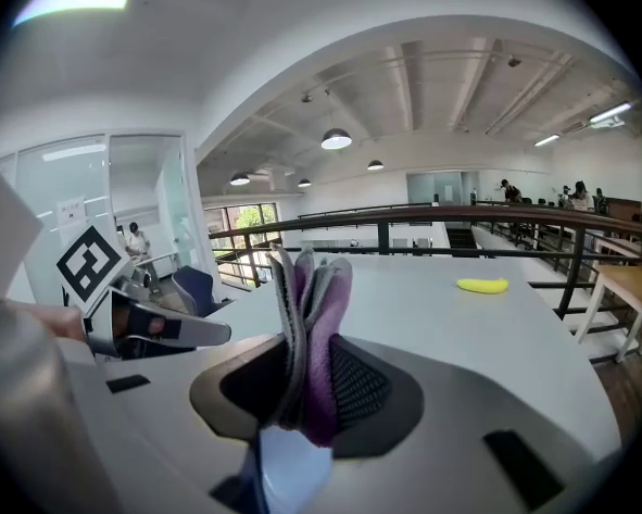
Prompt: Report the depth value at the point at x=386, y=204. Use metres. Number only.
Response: 6.22

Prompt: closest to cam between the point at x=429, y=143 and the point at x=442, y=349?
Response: point at x=442, y=349

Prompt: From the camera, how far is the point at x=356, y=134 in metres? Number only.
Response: 4.74

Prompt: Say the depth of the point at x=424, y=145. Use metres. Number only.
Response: 4.76

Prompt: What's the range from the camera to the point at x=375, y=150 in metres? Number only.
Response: 5.51

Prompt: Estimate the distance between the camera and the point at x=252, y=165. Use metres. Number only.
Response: 5.14

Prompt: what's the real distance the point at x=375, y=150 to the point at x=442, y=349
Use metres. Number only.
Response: 7.00

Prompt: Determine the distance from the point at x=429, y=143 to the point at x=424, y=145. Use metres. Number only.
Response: 0.21

